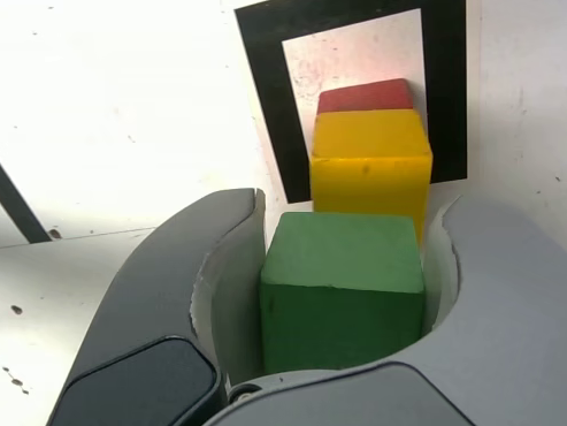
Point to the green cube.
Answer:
(343,286)

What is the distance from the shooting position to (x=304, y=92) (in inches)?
8.85

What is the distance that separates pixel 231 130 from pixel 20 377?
0.351m

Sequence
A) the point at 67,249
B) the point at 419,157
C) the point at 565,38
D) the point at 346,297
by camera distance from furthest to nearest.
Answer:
the point at 67,249 > the point at 565,38 > the point at 419,157 > the point at 346,297

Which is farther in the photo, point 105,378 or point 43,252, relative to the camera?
point 43,252

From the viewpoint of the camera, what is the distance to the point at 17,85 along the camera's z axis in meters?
0.239

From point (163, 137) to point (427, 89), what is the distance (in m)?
0.138

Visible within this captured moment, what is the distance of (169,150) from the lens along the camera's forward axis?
252 mm

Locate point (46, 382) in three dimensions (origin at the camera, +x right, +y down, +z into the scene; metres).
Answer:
(-0.229, 0.164, 0.413)

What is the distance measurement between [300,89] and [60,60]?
0.125m

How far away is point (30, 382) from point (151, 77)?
1.149ft

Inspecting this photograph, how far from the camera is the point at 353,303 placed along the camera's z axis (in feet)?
0.353

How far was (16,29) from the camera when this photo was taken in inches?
8.73

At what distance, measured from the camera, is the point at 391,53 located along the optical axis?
0.210 m

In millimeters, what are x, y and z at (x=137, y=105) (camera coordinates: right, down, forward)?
(-78, -57, 238)

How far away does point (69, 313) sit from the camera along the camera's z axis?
0.347 m

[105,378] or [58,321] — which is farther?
[58,321]

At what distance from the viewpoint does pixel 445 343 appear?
0.209 ft
